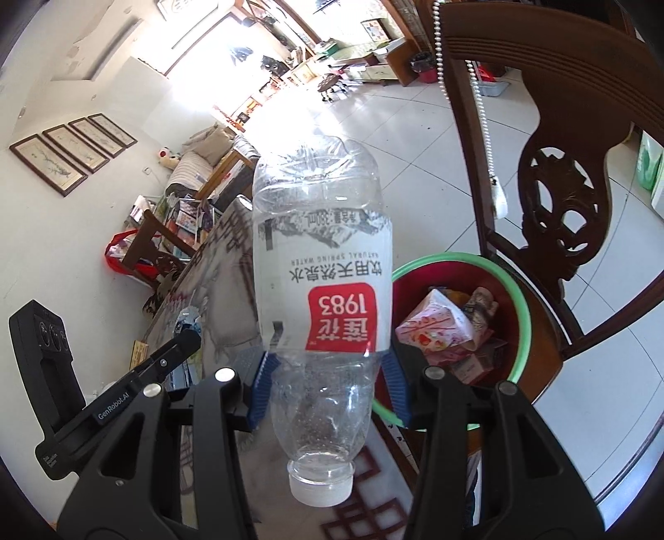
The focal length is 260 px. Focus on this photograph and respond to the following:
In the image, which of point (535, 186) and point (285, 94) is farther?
point (285, 94)

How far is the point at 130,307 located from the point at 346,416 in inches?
55.93

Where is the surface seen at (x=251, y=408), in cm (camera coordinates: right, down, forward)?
(-2.5, 4.7, 6.9)

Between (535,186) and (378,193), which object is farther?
(535,186)

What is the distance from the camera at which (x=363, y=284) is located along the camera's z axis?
0.289 feet

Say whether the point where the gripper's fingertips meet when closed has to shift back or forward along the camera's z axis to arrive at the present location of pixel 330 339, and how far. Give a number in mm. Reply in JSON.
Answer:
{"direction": "back", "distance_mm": 43}

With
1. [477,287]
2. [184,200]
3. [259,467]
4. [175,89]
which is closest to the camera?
[259,467]

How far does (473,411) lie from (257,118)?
17.984 feet

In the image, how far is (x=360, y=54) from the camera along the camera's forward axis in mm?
2006

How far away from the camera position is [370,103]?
212.5 centimetres

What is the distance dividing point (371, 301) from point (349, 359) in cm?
2.4

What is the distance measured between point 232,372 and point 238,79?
216.36 inches

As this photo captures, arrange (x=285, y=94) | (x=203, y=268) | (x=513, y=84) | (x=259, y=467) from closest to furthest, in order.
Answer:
(x=259, y=467), (x=203, y=268), (x=513, y=84), (x=285, y=94)

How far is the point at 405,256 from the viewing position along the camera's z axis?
46.02 inches

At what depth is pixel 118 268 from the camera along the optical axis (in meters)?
1.062

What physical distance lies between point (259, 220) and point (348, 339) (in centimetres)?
5.5

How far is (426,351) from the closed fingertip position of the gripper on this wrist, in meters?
0.280

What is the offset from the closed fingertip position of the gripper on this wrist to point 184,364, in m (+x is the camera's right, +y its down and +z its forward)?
(-0.115, 0.045, 0.037)

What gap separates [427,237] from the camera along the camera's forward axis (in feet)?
3.738

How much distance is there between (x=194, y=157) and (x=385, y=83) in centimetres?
248.2

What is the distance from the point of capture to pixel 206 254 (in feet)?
2.227

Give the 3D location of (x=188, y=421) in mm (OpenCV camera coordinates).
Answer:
(-47, 53, 62)

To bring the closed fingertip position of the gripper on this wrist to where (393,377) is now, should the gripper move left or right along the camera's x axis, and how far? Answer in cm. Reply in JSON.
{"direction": "right", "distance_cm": 2.3}

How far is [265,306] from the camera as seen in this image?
0.093 metres

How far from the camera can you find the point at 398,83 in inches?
79.40

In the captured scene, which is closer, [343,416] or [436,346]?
[343,416]

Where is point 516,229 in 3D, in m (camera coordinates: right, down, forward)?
(0.792, -0.134, 0.872)
